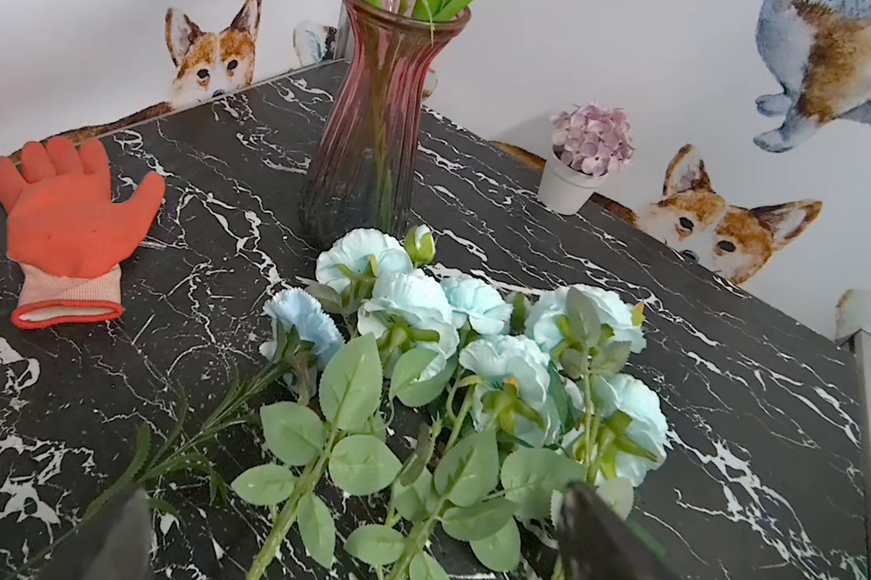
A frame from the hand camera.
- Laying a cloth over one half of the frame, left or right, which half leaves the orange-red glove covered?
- left
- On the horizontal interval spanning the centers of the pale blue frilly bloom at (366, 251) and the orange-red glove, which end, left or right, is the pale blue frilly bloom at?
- right
